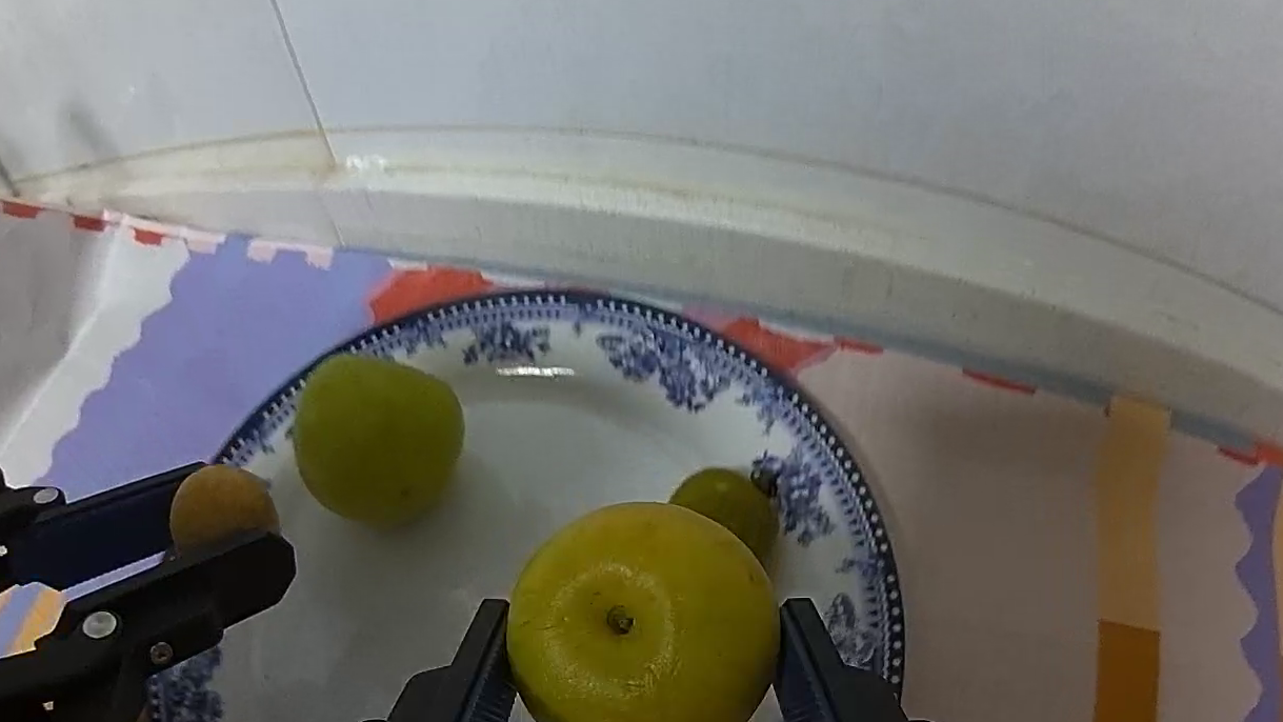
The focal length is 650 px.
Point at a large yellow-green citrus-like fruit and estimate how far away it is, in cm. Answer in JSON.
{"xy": [643, 634], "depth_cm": 9.1}
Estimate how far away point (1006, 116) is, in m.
0.139
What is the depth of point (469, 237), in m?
0.229
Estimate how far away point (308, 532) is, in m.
0.181
